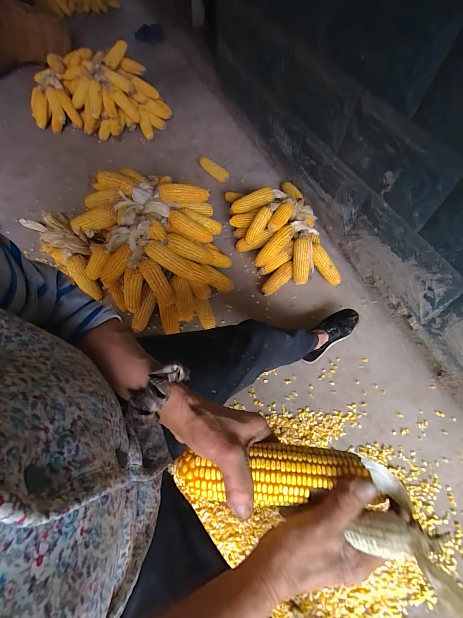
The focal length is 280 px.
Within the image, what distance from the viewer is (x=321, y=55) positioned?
3.045 feet

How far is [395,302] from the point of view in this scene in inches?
36.76

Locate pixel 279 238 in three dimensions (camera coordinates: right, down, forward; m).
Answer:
(0.180, -0.263, 1.036)

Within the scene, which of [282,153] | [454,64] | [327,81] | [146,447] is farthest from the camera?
[282,153]

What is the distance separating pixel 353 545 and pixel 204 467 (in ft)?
0.456

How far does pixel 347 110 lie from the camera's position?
85.7cm

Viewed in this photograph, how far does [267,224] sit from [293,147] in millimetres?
456

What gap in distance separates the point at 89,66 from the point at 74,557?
71.39 inches

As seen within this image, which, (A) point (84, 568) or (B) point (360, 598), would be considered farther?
(B) point (360, 598)

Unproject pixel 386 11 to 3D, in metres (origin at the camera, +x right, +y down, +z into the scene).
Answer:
(0.416, -0.797, 0.742)

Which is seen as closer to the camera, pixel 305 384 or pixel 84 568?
pixel 84 568

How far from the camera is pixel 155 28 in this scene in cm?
202.0

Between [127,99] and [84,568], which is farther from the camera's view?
[127,99]

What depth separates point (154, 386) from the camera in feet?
0.861

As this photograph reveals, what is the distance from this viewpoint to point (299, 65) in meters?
1.039

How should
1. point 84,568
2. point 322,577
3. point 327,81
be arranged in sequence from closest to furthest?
1. point 84,568
2. point 322,577
3. point 327,81

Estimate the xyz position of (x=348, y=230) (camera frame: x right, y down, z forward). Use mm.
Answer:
(434, -292, 1030)

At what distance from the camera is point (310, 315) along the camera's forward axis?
3.298 feet

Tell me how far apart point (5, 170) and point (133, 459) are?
5.617ft

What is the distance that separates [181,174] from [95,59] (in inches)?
24.48

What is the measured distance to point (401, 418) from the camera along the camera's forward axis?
2.722 ft

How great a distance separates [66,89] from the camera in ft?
4.534

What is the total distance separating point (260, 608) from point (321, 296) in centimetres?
91.8
